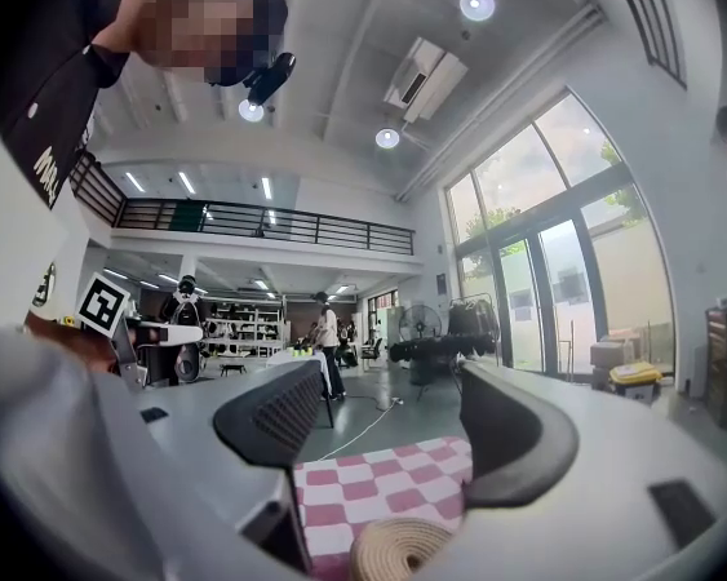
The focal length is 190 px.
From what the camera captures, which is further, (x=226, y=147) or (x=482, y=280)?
(x=226, y=147)

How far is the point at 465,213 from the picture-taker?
3.768 metres

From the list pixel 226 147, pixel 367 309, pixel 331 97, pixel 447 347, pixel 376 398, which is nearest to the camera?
pixel 447 347

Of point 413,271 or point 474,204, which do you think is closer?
point 474,204

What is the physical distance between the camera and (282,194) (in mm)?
6013

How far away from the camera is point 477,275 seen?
11.512 ft

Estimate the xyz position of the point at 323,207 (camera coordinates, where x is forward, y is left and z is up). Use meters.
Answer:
(4.665, 1.051, 2.094)

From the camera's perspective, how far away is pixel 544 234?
2164mm

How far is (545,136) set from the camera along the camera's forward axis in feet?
5.798

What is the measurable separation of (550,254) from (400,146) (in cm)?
462.2

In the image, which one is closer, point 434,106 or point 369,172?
point 434,106

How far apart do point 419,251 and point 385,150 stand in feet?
10.127

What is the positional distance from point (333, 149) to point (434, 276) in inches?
178.19

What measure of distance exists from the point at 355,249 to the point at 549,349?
13.387ft

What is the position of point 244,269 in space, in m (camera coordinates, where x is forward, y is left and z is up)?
(5.274, 3.458, 0.558)

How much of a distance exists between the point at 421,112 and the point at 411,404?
519.4 cm

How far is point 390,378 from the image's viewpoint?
12.788 ft

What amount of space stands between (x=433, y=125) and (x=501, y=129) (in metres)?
1.839

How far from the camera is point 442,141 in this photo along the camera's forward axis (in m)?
3.642

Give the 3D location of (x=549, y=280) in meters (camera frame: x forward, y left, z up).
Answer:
(2.137, -2.736, 0.080)

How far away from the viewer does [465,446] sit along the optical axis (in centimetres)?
49.5

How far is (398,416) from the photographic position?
7.138 feet

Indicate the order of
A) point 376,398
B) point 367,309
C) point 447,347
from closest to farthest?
point 447,347
point 376,398
point 367,309
